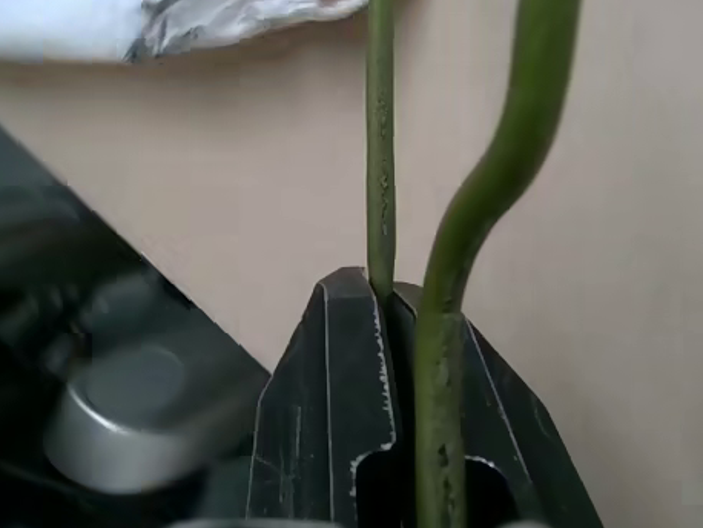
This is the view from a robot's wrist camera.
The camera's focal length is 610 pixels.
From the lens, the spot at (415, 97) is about 17.8 centimetres away.
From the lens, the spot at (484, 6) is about 18.0 centimetres away.
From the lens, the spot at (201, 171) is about 19.2 centimetres away.
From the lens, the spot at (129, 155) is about 20.1 centimetres away.
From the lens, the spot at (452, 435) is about 6.1 centimetres away.
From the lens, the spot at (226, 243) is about 18.6 centimetres away.
